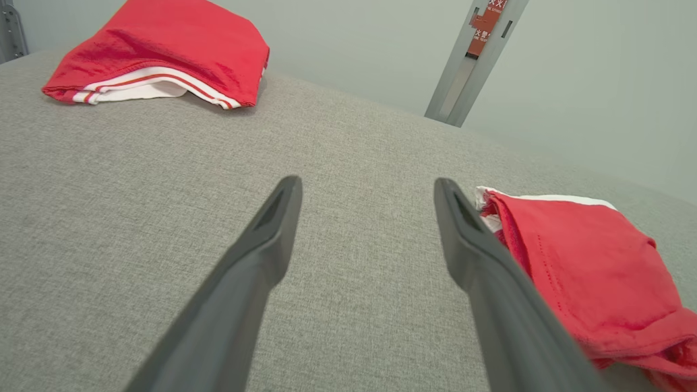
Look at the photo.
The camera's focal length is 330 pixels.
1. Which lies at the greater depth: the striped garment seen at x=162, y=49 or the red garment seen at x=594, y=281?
The striped garment
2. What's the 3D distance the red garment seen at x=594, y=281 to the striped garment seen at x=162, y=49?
0.403 m
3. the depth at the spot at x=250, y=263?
0.075 m
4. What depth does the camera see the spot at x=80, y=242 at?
0.197 m
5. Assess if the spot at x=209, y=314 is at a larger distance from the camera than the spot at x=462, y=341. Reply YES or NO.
NO
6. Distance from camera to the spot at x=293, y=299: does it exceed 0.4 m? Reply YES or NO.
NO
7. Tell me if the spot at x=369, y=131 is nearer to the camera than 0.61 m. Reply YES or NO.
YES
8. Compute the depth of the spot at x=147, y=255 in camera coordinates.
0.201 m
